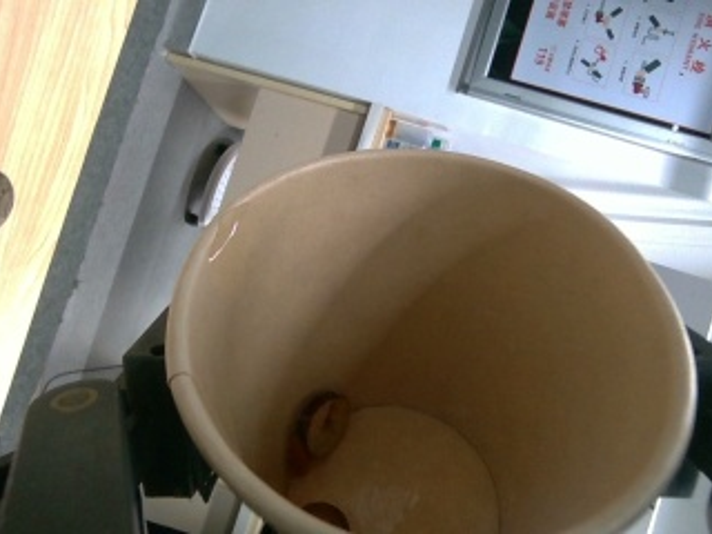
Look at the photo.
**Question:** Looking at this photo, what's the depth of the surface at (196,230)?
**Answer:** 7 ft

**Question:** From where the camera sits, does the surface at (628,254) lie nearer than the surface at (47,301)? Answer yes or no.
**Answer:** yes

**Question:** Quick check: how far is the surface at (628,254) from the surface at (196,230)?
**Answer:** 7 ft

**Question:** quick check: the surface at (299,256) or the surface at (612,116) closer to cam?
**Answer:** the surface at (299,256)

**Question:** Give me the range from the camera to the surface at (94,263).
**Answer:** 5 ft

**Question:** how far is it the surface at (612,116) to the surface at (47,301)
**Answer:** 5 ft

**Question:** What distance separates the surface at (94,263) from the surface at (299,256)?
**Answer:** 5 ft

